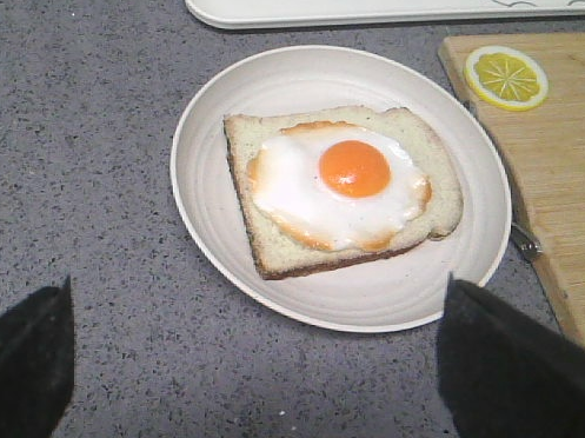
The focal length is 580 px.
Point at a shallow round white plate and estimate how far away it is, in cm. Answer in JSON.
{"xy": [396, 293], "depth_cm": 31.7}
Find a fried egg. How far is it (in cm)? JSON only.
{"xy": [338, 185], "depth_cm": 32.6}
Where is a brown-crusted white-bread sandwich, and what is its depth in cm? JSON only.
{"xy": [280, 256], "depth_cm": 30.7}
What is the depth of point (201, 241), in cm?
29.4
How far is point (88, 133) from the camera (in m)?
0.36
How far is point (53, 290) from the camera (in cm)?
9.7
